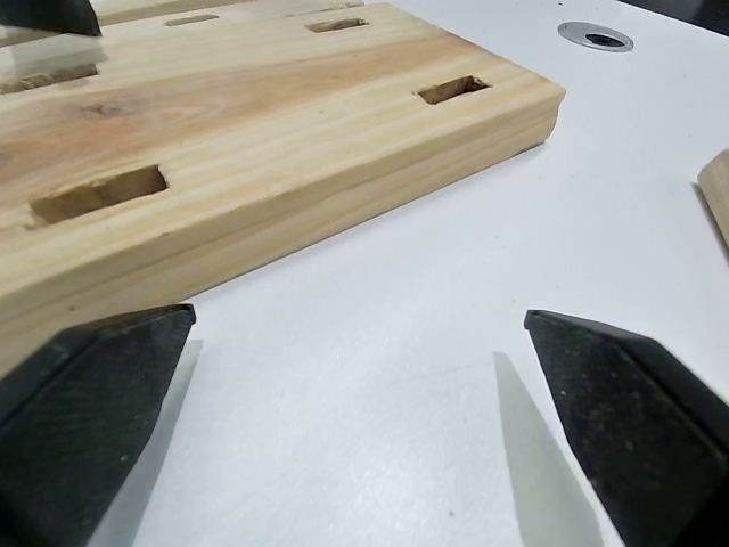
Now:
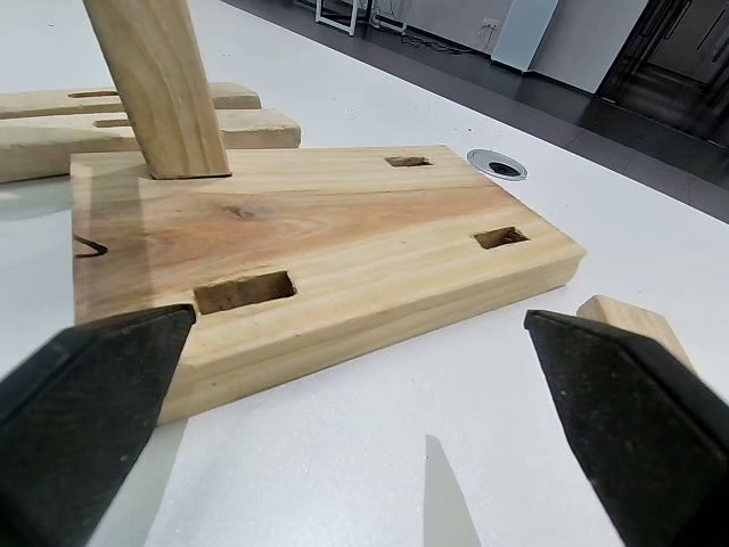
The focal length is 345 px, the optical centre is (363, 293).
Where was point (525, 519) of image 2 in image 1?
hidden
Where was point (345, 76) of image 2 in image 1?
out of view
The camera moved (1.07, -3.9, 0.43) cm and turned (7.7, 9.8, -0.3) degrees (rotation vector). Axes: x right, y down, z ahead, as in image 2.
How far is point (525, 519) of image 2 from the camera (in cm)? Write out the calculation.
Match in image 1: hidden, so can't triangulate
Depth by eye ~ 10.6 cm
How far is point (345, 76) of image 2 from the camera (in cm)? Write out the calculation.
Match in image 1: out of view, so can't triangulate
Depth by eye ~ 36.7 cm
